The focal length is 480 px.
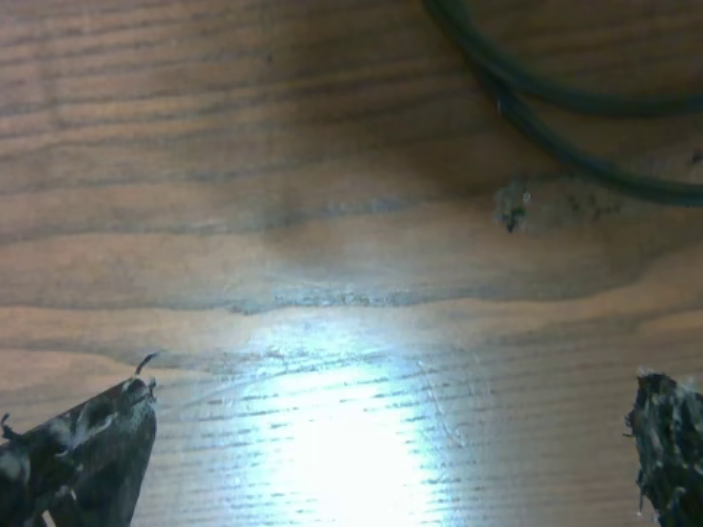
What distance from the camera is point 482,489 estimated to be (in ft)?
0.522

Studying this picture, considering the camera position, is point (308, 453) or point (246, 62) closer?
point (246, 62)

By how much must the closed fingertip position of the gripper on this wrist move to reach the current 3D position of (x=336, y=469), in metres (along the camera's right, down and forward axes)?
(-0.011, 0.036, 0.069)

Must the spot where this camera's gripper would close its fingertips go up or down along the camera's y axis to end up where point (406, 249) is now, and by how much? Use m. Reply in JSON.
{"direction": "up", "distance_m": 0.039}

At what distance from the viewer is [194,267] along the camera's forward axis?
0.155 meters

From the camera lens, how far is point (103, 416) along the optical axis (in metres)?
0.082

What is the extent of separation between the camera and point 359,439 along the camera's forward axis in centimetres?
16.1

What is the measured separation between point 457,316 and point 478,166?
47 mm

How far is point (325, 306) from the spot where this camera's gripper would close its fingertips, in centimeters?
6.3

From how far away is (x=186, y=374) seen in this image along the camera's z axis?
0.163 meters

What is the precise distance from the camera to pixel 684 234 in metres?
0.135

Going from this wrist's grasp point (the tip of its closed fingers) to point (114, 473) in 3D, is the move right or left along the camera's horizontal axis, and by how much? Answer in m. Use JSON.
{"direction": "left", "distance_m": 0.047}

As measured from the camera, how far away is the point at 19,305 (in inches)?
6.52

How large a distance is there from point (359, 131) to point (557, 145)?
58 mm

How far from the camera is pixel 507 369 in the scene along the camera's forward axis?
0.150 m

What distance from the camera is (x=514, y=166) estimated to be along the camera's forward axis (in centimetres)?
13.7

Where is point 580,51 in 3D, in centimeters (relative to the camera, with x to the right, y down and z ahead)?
(6.5, -6.0, 12.9)

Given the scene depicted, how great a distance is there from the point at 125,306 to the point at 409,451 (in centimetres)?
10.6

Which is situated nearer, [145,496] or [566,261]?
[566,261]

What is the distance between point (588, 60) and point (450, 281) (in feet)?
0.246

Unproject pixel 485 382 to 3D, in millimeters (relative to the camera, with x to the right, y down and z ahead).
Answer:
(44, 39, 152)

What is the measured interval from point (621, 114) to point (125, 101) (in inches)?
5.80

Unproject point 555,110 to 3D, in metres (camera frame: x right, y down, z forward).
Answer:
(0.059, -0.044, 0.133)
